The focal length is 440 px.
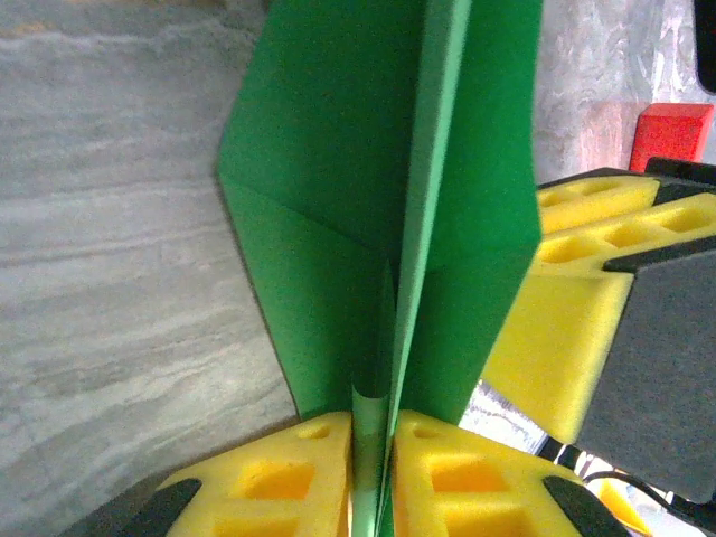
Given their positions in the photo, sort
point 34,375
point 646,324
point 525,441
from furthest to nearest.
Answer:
point 525,441
point 646,324
point 34,375

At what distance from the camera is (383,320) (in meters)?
0.079

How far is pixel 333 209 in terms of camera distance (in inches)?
2.70

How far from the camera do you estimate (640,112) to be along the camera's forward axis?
0.786 ft

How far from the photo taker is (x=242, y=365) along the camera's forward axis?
77mm

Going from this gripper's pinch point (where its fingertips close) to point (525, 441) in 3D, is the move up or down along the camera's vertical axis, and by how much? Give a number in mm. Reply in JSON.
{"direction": "down", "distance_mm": 63}

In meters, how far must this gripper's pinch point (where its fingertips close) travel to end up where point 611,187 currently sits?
0.088

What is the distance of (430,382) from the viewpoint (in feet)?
0.274

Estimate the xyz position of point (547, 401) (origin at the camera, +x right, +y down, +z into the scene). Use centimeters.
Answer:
(3.5, 2.5, 8.2)

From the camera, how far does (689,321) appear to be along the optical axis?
0.073 metres

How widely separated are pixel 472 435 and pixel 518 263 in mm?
31

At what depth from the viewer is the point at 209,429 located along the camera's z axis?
76 millimetres

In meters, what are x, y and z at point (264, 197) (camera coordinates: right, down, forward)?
(-0.015, -0.011, 0.065)

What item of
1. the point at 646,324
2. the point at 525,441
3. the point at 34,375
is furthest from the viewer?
the point at 525,441

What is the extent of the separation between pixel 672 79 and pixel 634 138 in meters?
0.075

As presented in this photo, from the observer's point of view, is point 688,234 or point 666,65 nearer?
point 688,234

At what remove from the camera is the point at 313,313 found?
7.7cm

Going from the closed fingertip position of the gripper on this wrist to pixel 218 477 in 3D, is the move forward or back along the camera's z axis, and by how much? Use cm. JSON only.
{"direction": "back", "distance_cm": 2.8}

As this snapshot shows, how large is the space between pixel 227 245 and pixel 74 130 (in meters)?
0.025

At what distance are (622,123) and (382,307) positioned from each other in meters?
0.205

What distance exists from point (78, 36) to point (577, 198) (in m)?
0.107

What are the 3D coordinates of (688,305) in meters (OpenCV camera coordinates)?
(0.054, 0.006, 0.072)

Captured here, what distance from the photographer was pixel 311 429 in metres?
0.080

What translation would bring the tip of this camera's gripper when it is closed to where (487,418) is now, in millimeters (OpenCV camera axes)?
(51, 29, 93)

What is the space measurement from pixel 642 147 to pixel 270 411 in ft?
0.834

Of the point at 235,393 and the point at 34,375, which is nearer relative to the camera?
the point at 34,375
